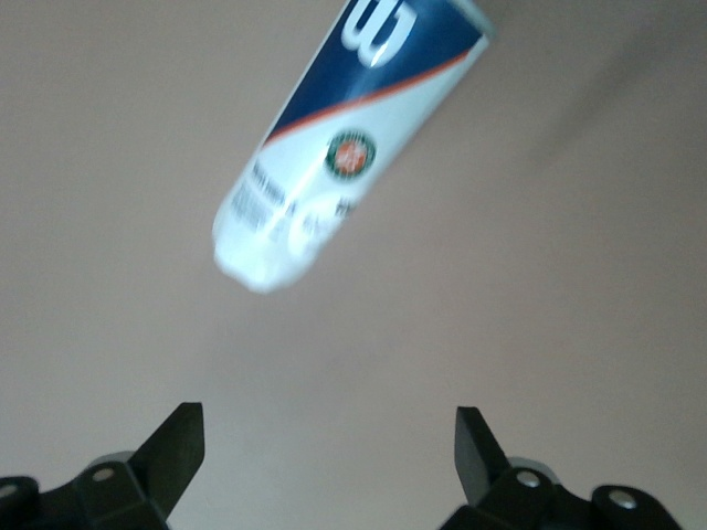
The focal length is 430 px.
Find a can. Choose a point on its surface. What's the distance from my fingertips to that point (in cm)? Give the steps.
Where the fingertips would meet: pixel (330, 431), depth ~ 16.4 cm
Can: pixel (391, 57), depth ~ 20.9 cm
Forward = object depth - fingertip depth = 20.9 - 16.4 = 4.5 cm
Right of the fingertips ~ 2.7 cm
Down from the fingertips ~ -16.6 cm
Distance = sqrt(forward**2 + right**2 + down**2) = sqrt(4.5**2 + 2.7**2 + (-16.6)**2) = 17.4 cm
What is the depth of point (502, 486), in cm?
10.4
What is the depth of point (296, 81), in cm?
28.9
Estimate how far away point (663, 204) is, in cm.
29.1
